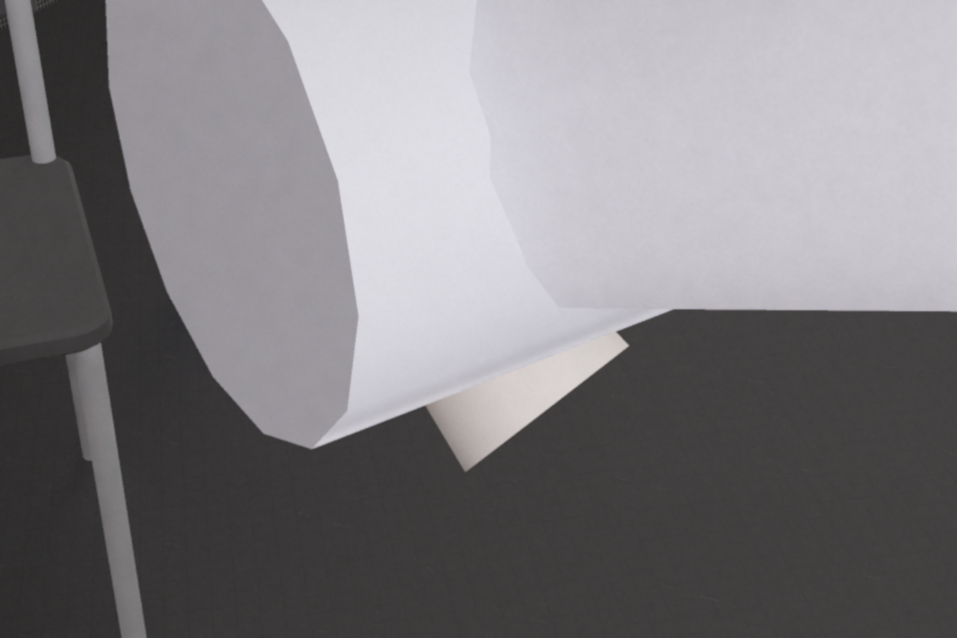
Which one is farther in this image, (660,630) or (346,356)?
(660,630)

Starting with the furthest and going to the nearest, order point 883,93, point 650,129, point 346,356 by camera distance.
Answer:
point 346,356, point 650,129, point 883,93

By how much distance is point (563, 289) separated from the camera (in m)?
0.203

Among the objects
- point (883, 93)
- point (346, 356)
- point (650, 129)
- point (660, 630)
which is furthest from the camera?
point (660, 630)

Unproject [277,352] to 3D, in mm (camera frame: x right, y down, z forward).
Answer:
(-29, 5, 213)

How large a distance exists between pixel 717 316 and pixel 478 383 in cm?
217.5

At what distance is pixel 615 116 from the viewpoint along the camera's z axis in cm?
17.5

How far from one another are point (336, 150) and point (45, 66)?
10.386 ft

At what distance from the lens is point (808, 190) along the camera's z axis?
0.528ft

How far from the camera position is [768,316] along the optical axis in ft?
7.771

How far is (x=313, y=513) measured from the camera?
1.952 m

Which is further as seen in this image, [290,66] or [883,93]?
[290,66]

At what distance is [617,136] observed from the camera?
0.175 meters

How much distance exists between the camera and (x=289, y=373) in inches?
8.34

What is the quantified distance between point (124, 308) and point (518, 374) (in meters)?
2.003

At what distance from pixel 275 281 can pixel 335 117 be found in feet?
0.112

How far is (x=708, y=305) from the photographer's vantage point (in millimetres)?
191

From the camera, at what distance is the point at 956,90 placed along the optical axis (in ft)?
0.474

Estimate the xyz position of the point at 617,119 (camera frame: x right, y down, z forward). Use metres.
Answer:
(0.016, -0.024, 0.174)

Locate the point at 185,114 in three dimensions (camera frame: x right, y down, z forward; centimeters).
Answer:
(-4.3, -3.0, 21.5)

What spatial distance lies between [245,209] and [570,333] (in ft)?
0.170

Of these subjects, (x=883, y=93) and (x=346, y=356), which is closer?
(x=883, y=93)

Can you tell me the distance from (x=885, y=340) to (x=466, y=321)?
2210mm
